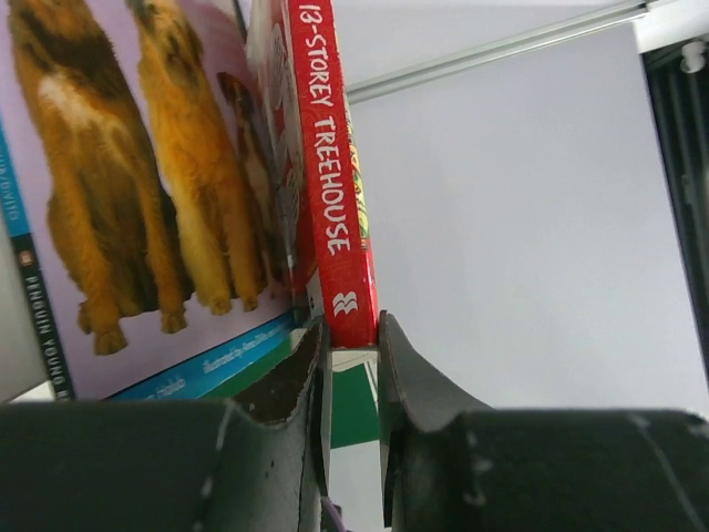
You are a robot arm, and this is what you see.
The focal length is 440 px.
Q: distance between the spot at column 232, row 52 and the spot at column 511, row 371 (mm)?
~809 millimetres

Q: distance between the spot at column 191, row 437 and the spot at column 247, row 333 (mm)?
~136 millimetres

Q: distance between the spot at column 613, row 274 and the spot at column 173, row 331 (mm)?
~873 millimetres

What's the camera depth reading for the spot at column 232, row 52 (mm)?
~213 millimetres

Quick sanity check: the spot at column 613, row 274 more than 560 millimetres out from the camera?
Yep

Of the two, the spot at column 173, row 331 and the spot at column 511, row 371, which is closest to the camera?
The spot at column 173, row 331

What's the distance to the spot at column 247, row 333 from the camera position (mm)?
~165 millimetres

